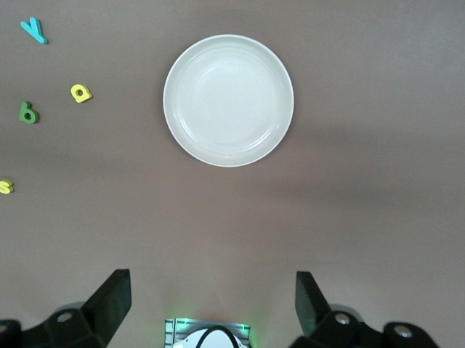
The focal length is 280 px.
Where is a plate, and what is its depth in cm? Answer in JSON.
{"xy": [228, 93], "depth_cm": 43.9}
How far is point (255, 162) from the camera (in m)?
0.487
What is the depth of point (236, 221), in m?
0.532
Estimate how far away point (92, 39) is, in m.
0.413
